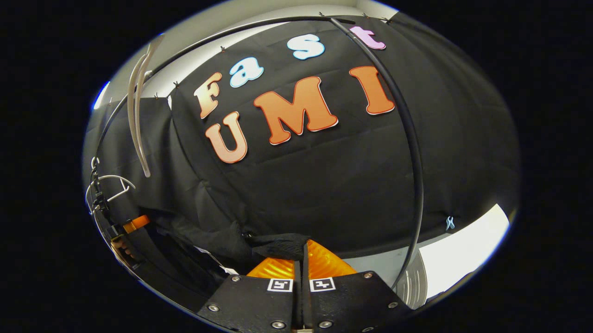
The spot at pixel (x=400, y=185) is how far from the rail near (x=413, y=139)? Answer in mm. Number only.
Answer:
711
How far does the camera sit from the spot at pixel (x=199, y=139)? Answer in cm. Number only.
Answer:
91
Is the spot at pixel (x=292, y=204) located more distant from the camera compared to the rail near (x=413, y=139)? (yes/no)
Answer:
Yes.
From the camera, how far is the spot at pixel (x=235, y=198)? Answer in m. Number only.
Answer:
1.02
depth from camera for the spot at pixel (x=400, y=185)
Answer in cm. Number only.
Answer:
73
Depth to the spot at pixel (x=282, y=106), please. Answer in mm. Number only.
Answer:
708
